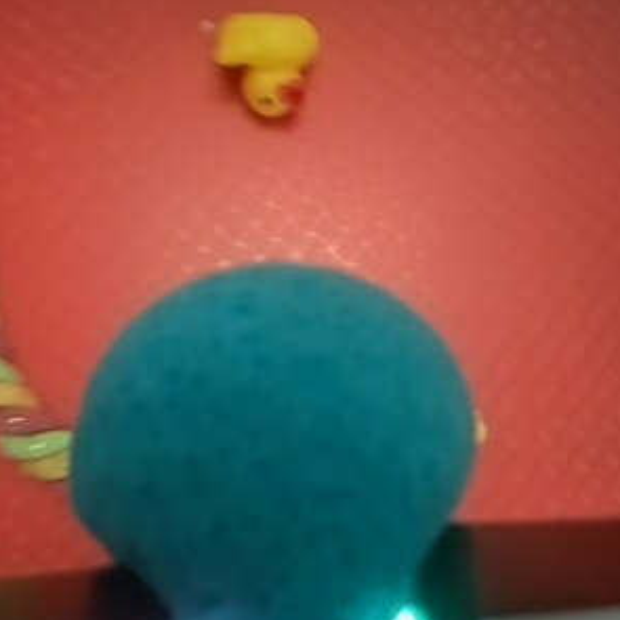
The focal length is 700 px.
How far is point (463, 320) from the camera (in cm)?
22.7
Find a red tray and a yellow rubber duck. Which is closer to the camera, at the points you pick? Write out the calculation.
Red tray: pixel (587, 131), depth ~ 23.1 cm
Yellow rubber duck: pixel (274, 47), depth ~ 20.2 cm
Compare the depths: 20.2 < 23.1
Answer: yellow rubber duck
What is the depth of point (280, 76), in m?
0.207
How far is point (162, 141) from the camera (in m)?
0.221
